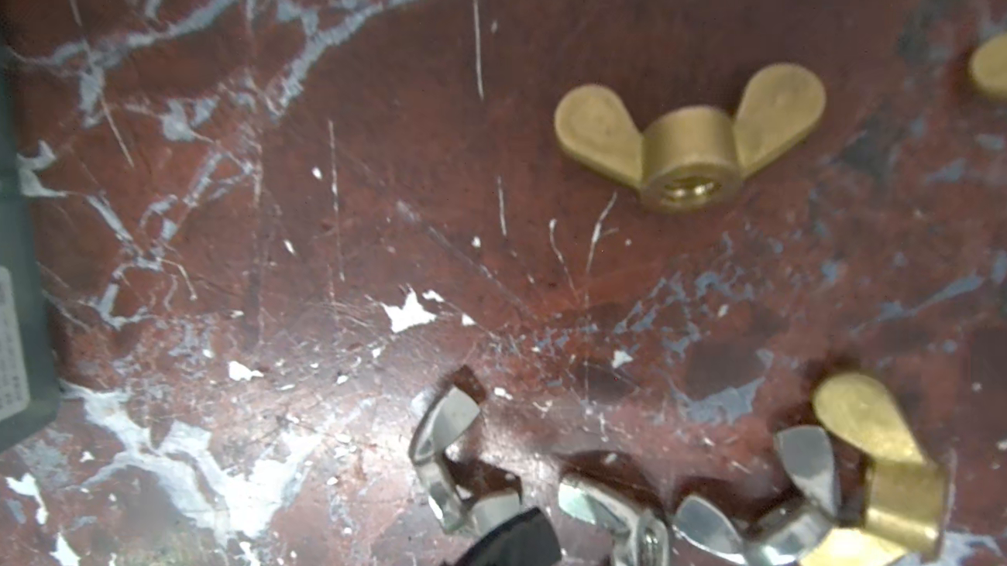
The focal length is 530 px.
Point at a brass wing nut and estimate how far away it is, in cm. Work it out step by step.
Pixel: (685, 162)
Opposite edges: (568, 155), (812, 128)
Apparent span = sqrt((812 - 568)^2 + (155 - 128)^2) = 245 px
Physical span: about 4.5 cm
Depth = focal length * physical span / apparent span = 530 * 4.5 / 245 = 9.7 cm
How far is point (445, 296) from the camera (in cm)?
12.6
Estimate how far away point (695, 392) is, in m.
0.123
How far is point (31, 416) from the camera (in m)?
0.138
